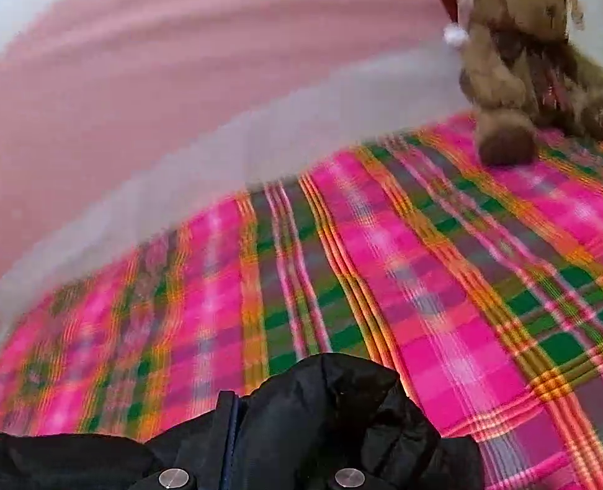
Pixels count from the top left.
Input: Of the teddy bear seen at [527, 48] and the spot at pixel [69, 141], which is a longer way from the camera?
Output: It's the spot at pixel [69, 141].
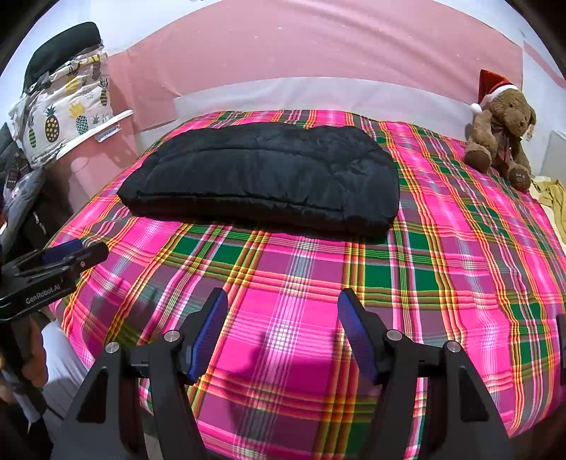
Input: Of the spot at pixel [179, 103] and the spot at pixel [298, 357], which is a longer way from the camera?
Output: It's the spot at pixel [179, 103].
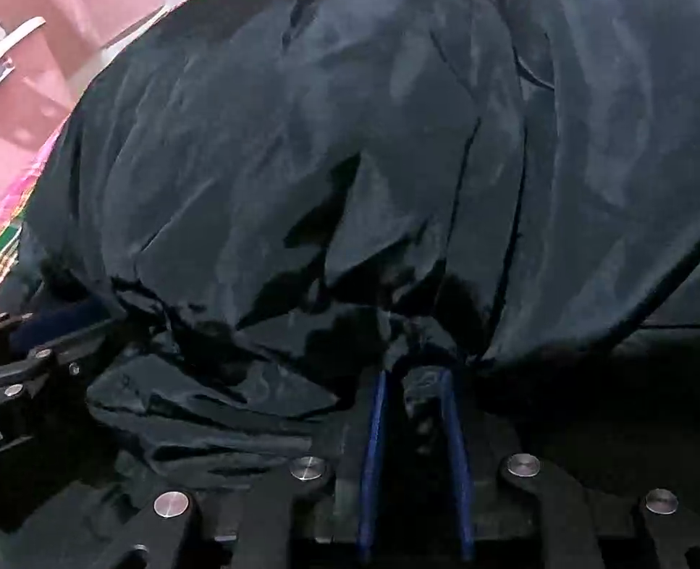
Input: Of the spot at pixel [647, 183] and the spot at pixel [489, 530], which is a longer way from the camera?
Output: It's the spot at pixel [647, 183].
